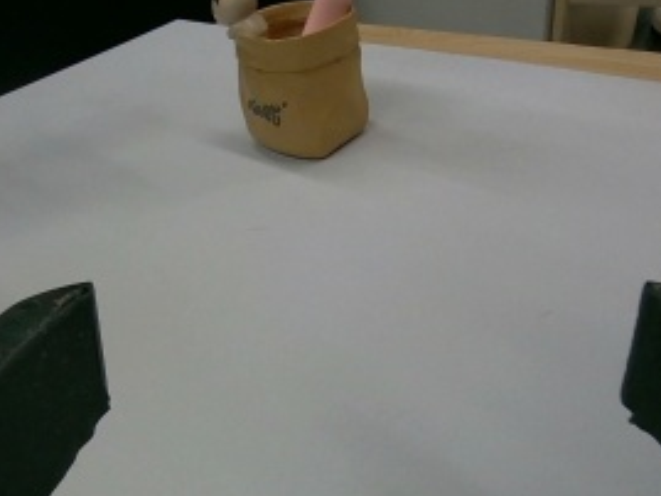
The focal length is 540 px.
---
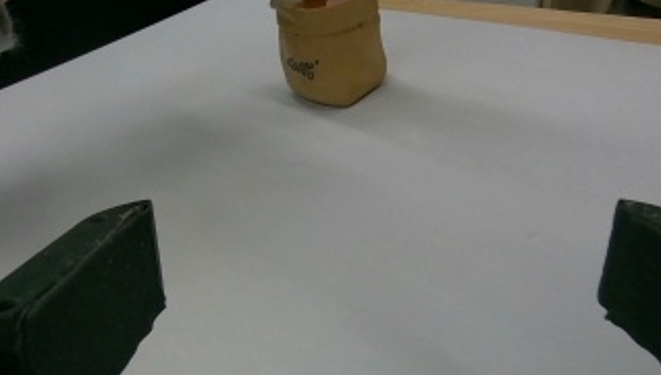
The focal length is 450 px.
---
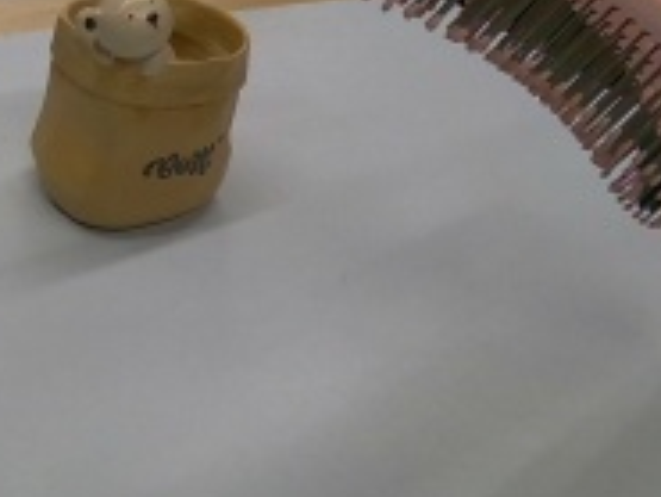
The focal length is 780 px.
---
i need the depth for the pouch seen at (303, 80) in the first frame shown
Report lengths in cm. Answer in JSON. {"value_cm": 31.0}
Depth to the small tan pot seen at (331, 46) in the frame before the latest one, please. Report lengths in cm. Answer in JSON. {"value_cm": 31.6}
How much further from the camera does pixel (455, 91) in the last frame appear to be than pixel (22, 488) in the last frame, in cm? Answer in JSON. {"value_cm": 31.5}
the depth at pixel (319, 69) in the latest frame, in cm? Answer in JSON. {"value_cm": 50.4}
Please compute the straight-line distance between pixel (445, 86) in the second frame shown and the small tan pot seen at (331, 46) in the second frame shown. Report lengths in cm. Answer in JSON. {"value_cm": 9.3}
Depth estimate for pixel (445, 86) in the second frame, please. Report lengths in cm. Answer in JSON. {"value_cm": 34.1}
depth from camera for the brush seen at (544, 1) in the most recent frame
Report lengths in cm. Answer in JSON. {"value_cm": 15.5}
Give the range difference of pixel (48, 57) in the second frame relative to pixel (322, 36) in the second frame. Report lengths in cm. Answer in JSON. {"value_cm": 63.7}
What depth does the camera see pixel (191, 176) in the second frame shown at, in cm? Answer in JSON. {"value_cm": 31.4}
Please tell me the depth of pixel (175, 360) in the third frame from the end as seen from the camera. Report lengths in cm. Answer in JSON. {"value_cm": 22.5}
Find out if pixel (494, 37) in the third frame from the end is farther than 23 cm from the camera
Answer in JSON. {"value": true}
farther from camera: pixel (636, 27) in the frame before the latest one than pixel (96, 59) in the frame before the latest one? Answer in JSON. {"value": false}
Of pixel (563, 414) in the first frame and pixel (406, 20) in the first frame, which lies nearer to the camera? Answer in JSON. {"value": "pixel (563, 414) in the first frame"}
